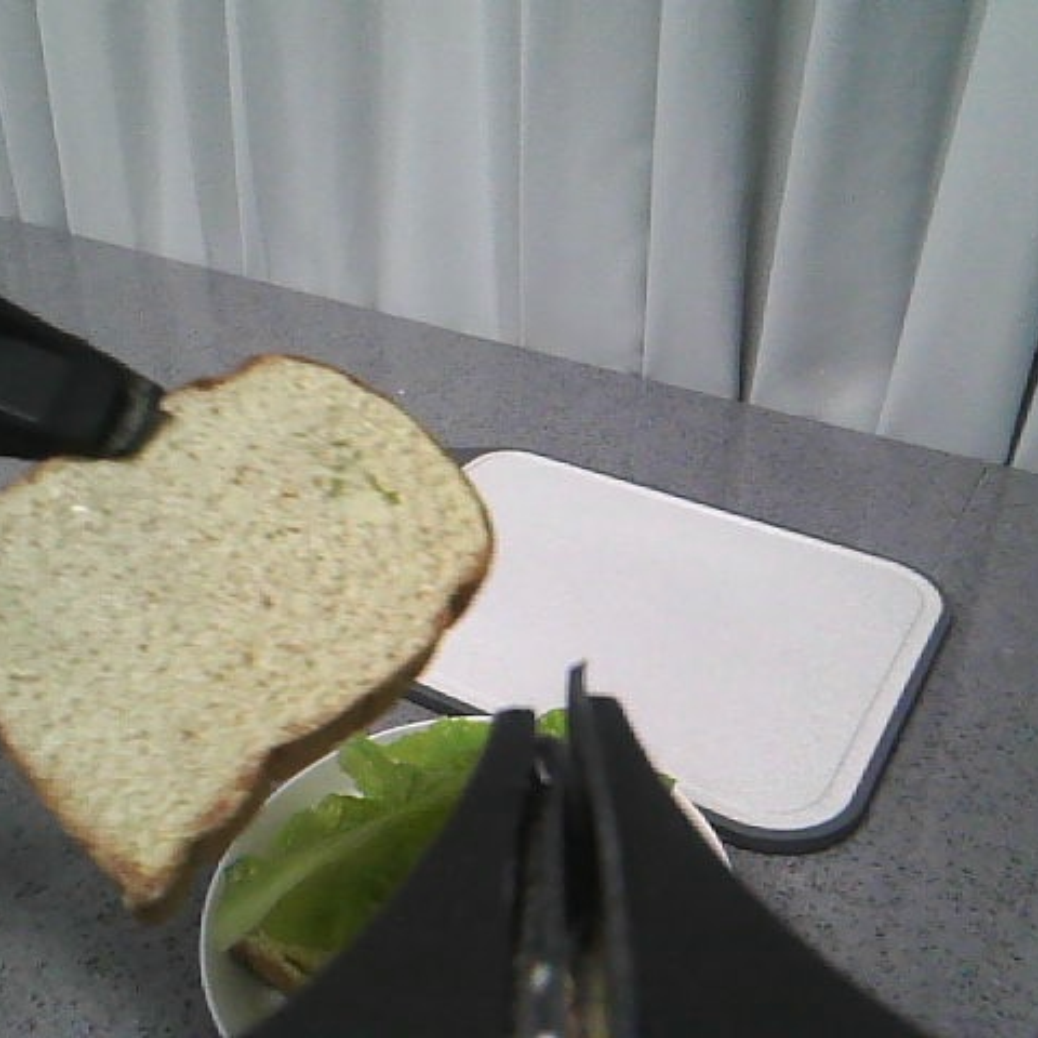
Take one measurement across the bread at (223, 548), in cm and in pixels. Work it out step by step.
True span ≈ 12.9 cm
Edges: (4, 747), (388, 401)
Span in pixels = √((388 − 4)² + (747 − 401)²) = 517 px
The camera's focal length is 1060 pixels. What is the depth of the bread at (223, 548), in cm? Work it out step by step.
Distance from the camera = focal length × true span / span in pixels = 1060 × 12.9 / 517 = 26.4 cm
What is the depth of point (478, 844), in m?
0.084
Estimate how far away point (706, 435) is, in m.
0.765
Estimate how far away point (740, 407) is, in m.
0.817
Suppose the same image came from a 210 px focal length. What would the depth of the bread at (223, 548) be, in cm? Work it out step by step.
Distance from the camera = focal length × true span / span in pixels = 210 × 12.9 / 517 = 5.2 cm
